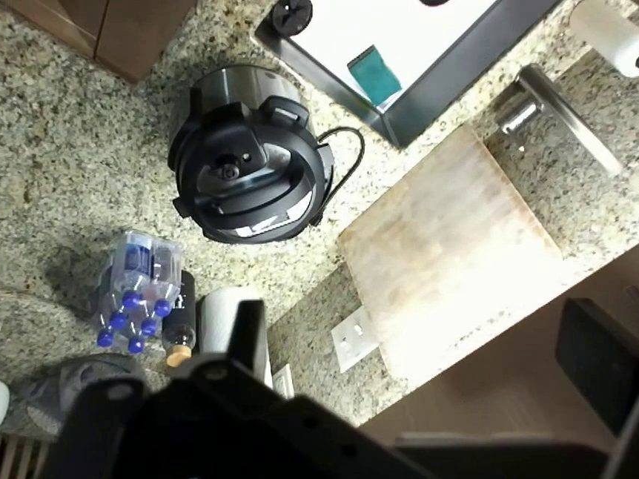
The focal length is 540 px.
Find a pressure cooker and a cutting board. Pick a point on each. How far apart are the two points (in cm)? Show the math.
Pressure cooker: pixel (246, 164), depth ~ 76.5 cm
Cutting board: pixel (445, 245), depth ~ 102.2 cm
Offset across the image ~ 35.8 cm
Depth offset = 102.2 - 76.5 = 25.7 cm
Total distance = sqrt(offset across the image**2 + depth offset**2) = sqrt(35.8**2 + 25.7**2) = 44.1 cm
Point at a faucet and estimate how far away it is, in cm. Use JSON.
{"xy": [568, 123], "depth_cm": 72.7}
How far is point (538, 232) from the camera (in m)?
0.895
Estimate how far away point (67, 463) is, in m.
0.087
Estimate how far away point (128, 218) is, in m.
1.116
